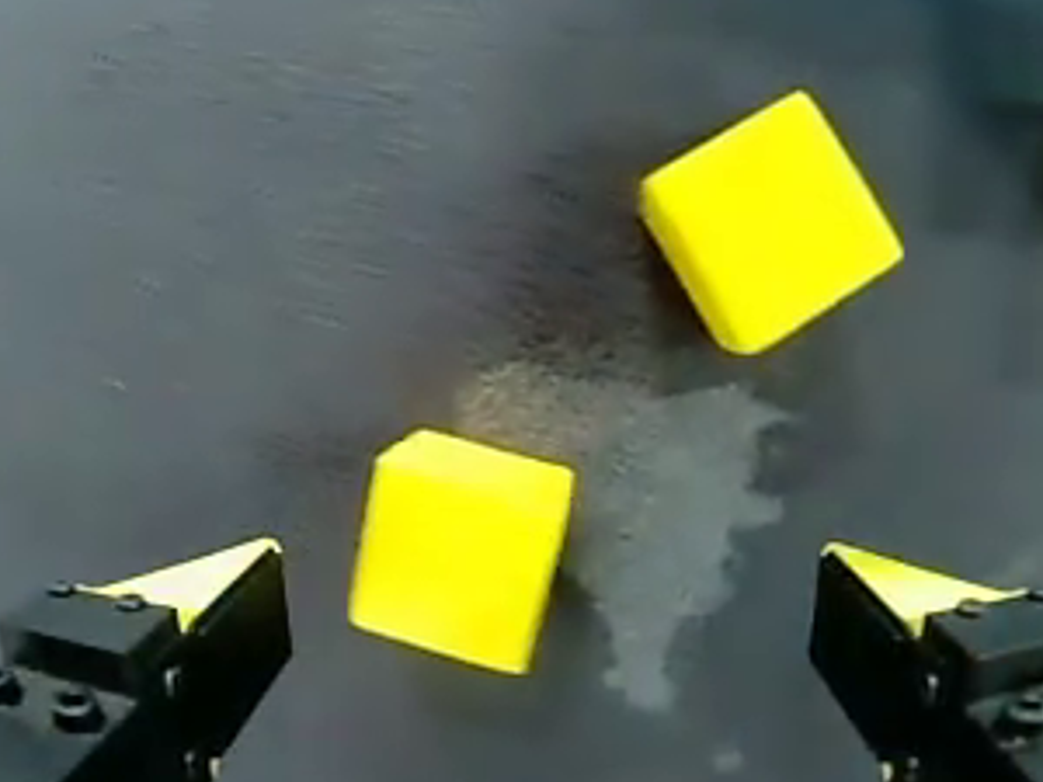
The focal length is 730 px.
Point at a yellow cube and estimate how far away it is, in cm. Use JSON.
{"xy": [457, 543], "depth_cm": 10.9}
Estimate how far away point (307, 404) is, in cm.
14.1
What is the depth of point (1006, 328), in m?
0.129
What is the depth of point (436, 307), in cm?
13.9
